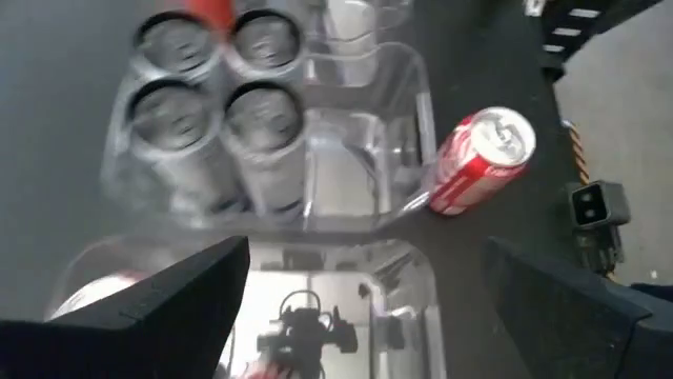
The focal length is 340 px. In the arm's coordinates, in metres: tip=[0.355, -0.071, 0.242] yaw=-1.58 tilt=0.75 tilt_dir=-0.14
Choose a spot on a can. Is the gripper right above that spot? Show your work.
Can: pixel (487, 148)
Where the gripper would land: (322, 309)
Gap right in the image ≈ 0.125 m
Gap up in the image ≈ 0.114 m
Image right, in the arm's axes = (cos(yaw), sin(yaw)) = (cos(-1.58), sin(-1.58)) = (-0.009, -1.000)
Image up, in the arm's axes = (-sin(yaw), cos(yaw)) = (1.000, -0.009)
Move = gap right × image right + gap up × image up = 0.125 × (-0.009, -1.000) + 0.114 × (1.000, -0.009) = (0.113, -0.126) m
Goal = tip + move = (0.355, -0.071) + (0.113, -0.126) = (0.468, -0.197) m
Distance to move = √(0.113² + (-0.126)²) = 0.169 m
Lined up (within 0.02 m)? 0.169 ≥ 0.02, so no
